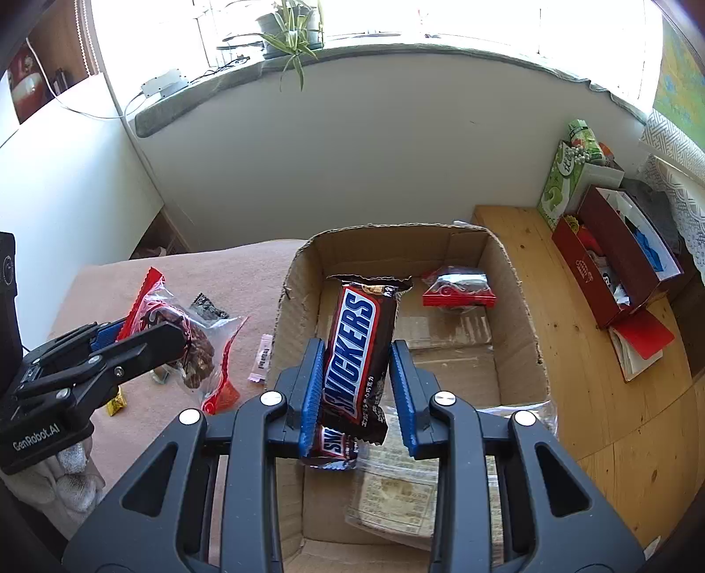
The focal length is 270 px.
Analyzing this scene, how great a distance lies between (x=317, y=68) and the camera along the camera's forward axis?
43.8cm

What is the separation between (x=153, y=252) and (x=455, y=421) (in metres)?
1.009

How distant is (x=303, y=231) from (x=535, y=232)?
0.681 meters

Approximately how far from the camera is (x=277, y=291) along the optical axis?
0.914ft

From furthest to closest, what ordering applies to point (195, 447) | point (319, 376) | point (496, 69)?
point (496, 69), point (319, 376), point (195, 447)

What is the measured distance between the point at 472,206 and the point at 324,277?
2.018 ft

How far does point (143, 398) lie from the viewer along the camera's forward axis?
0.211 meters

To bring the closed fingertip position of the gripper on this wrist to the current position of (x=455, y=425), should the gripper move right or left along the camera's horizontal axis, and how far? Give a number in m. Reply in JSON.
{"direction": "right", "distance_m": 0.027}

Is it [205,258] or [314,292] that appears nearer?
[314,292]

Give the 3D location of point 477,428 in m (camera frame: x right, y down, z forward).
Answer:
(0.034, 0.041, 0.061)

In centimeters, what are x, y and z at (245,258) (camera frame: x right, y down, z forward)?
(-13.4, -2.5, 31.5)

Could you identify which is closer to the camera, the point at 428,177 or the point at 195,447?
the point at 195,447

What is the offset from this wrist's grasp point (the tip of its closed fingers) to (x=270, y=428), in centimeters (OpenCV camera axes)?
(-2.5, 0.7, -6.2)

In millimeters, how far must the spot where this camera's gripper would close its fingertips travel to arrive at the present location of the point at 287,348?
75

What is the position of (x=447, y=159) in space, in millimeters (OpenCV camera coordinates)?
(230, -295, 603)

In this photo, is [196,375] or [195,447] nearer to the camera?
[195,447]

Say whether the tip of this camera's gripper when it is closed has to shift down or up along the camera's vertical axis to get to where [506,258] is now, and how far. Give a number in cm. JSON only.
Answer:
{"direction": "up", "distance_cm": 5.2}

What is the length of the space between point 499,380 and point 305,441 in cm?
18.6

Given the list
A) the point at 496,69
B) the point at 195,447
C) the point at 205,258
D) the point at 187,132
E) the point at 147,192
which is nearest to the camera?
the point at 195,447

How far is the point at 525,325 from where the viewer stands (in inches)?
6.34

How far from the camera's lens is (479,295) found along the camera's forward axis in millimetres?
188

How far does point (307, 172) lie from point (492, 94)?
1.624 ft

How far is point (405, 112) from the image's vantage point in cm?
51.6

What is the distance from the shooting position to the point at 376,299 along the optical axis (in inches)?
4.49

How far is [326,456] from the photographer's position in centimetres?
15.9

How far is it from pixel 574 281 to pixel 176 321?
29.77 inches

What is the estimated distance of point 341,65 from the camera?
0.433 m
